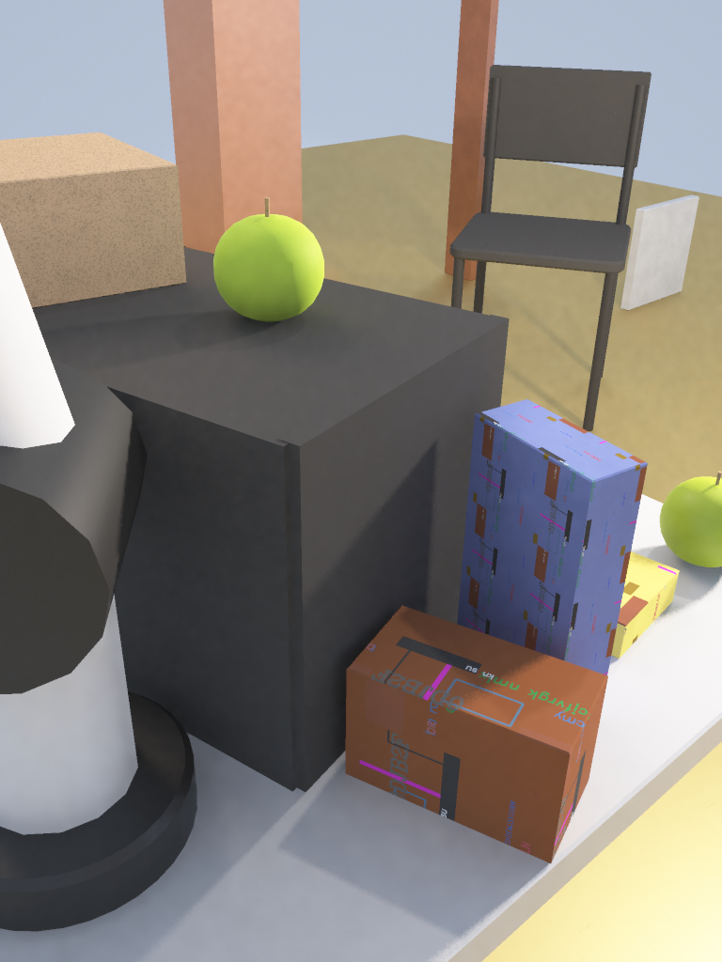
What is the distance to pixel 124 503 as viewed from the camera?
1.292ft

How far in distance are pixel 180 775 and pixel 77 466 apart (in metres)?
0.186

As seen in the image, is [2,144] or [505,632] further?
[2,144]

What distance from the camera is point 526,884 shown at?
1.501ft

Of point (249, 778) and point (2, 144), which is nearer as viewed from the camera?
point (249, 778)

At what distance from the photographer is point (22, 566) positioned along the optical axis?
13.55 inches

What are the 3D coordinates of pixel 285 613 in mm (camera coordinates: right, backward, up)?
(-36, -448, -64)

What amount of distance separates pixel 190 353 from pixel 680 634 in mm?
374

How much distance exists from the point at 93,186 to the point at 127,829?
13.86 inches

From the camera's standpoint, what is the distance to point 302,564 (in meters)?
0.432

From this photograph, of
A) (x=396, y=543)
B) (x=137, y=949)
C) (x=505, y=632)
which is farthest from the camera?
(x=505, y=632)

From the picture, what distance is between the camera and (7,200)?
0.519 metres

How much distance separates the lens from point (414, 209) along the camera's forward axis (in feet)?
15.314

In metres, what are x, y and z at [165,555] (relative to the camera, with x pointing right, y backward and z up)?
(-0.101, -0.484, -0.039)

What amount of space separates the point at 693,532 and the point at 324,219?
13.241 feet

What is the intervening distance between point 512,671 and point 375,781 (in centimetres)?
9.9

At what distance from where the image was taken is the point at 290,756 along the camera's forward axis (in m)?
0.493

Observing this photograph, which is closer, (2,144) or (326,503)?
(326,503)

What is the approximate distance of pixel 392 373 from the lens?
47.4cm

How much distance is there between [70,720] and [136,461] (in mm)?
118

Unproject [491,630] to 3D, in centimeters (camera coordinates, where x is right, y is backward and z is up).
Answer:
(7.9, -56.4, -9.0)

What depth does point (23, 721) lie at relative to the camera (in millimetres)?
402

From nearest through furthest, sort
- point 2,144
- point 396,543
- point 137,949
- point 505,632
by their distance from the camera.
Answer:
point 137,949, point 396,543, point 505,632, point 2,144
